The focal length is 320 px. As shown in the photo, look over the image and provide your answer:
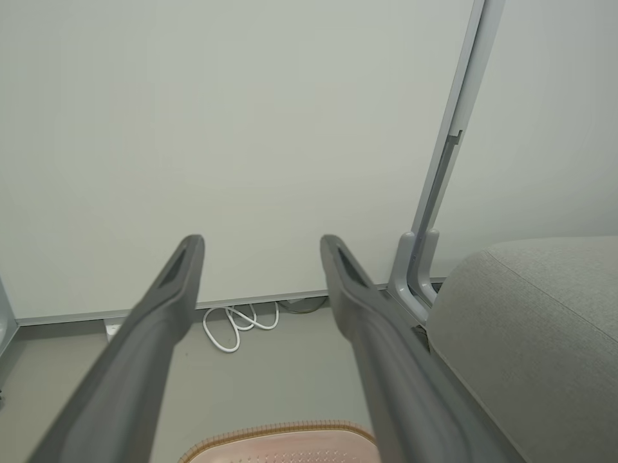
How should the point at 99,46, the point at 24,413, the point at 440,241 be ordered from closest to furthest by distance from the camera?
the point at 99,46 < the point at 24,413 < the point at 440,241

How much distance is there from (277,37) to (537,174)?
0.790m

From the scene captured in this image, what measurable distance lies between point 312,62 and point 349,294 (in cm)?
58.9

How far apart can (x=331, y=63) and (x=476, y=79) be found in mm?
341

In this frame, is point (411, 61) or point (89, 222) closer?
point (89, 222)

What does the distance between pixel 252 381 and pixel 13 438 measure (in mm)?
428

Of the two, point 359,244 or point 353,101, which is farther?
point 359,244

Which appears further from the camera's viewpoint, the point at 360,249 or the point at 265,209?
the point at 360,249

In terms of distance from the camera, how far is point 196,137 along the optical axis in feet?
1.839

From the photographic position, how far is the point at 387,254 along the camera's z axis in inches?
33.83

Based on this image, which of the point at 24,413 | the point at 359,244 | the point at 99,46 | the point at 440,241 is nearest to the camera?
the point at 99,46

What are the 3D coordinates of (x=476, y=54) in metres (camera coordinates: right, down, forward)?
(0.351, -0.374, 0.679)

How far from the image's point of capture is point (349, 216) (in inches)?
29.95

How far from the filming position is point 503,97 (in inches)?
29.54

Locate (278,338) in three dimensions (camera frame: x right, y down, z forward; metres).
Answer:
(-0.076, 0.263, 0.776)

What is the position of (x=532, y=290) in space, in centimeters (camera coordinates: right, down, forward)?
(32.9, 8.7, 49.8)

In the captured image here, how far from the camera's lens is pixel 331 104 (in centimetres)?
61.9

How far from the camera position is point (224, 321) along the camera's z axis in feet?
2.614

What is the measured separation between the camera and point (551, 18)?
27.33 inches

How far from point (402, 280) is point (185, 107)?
0.700 metres

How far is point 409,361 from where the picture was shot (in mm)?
66

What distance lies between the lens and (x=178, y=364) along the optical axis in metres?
0.663

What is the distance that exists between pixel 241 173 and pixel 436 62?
458 millimetres
